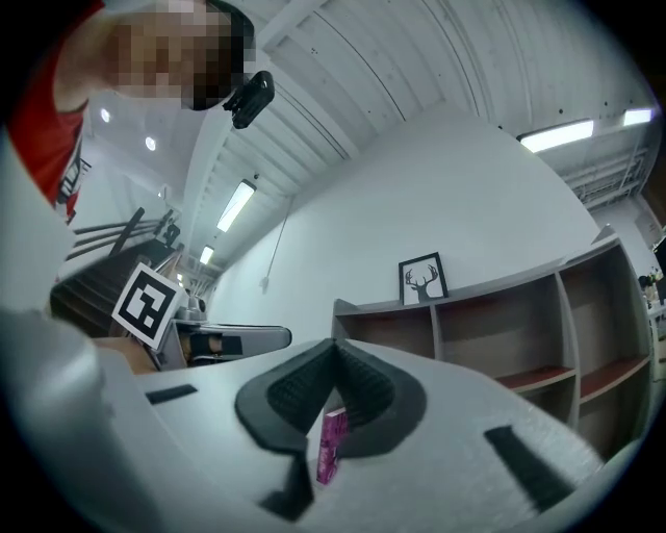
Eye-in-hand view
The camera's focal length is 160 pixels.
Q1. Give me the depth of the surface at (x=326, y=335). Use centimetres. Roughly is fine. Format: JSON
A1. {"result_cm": 68}

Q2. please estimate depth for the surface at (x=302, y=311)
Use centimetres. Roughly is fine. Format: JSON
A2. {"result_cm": 87}

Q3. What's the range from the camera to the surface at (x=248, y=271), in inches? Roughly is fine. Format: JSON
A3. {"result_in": 79}

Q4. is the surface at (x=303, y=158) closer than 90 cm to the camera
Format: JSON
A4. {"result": false}

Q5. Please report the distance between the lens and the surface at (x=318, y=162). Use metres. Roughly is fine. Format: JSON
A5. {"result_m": 1.63}

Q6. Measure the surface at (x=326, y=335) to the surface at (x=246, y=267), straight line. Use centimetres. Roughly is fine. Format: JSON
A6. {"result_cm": 200}

